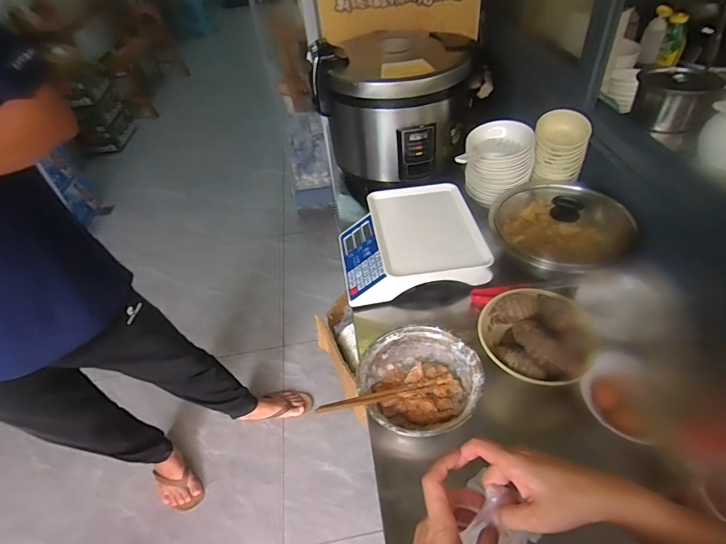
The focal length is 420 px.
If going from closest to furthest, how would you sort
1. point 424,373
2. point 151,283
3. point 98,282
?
1. point 424,373
2. point 98,282
3. point 151,283

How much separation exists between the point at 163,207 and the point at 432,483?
248.1cm

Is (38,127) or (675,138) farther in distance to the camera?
(675,138)

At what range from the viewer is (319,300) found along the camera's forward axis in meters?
1.983

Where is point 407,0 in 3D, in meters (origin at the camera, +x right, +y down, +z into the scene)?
(0.130, -0.768, 1.182)

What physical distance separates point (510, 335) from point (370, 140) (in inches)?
24.09

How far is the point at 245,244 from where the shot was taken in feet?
7.199

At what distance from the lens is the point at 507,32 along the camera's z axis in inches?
46.61

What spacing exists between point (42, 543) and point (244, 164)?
78.79 inches

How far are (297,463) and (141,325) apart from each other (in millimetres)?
746

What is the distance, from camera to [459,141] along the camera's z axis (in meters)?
1.050

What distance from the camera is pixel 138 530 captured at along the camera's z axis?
1.347 m

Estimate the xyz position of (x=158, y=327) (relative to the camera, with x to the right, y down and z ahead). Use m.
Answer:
(-0.518, 0.141, 1.106)

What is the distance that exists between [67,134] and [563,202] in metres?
0.926

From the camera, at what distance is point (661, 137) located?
2.732 ft

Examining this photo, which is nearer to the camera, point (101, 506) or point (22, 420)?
point (22, 420)

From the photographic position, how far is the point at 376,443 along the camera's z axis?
0.669m

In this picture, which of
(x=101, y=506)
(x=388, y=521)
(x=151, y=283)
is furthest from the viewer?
(x=151, y=283)

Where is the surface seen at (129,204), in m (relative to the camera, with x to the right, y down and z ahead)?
(-1.366, -0.397, 2.562)

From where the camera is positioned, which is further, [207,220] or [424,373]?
[207,220]

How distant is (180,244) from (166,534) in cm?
132.1

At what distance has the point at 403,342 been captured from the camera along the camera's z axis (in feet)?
2.501

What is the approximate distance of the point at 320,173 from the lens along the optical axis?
2.252 meters
